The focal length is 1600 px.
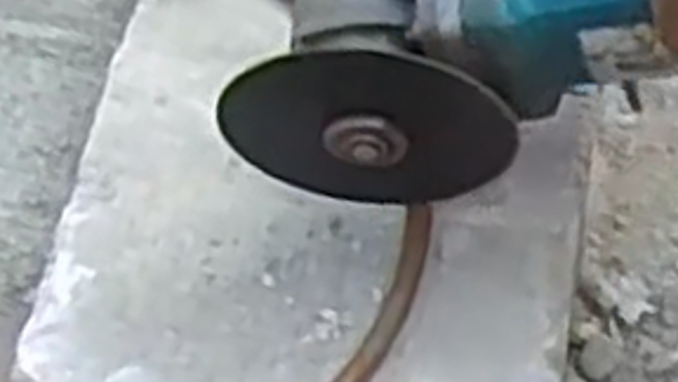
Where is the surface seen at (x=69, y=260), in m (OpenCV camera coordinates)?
(-0.101, 0.026, 0.604)

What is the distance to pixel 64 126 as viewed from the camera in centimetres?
71.5

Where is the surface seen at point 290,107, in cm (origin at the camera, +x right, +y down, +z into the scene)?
(-1.6, -2.8, 54.8)

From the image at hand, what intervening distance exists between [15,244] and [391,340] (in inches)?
7.92

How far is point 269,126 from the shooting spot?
1.802ft

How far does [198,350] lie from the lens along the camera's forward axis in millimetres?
571

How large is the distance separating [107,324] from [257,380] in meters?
0.063

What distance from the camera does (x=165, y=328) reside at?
579 mm

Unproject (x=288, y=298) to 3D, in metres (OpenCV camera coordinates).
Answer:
(-0.018, 0.038, 0.570)

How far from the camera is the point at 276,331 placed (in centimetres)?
56.6

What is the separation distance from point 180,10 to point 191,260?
0.426 ft

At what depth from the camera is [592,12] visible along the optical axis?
526 mm

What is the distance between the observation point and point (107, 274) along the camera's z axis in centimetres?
59.5

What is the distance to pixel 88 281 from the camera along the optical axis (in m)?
0.596

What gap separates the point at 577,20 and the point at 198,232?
163 millimetres

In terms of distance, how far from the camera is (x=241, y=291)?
57.6cm
